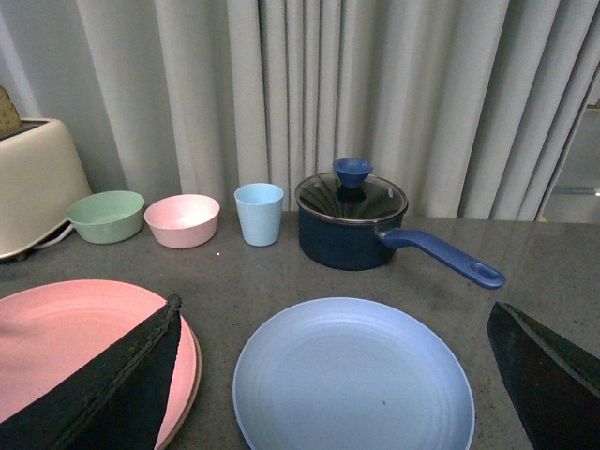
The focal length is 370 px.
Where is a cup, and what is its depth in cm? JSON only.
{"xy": [260, 214], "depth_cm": 57.0}
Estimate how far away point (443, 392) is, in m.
0.363
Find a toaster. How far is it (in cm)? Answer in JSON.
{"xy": [28, 187], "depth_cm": 56.0}
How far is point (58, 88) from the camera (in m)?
0.635
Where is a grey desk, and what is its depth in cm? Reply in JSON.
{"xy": [554, 253], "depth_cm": 60.5}
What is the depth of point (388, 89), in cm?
59.9
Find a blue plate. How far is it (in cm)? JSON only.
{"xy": [351, 385], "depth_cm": 37.5}
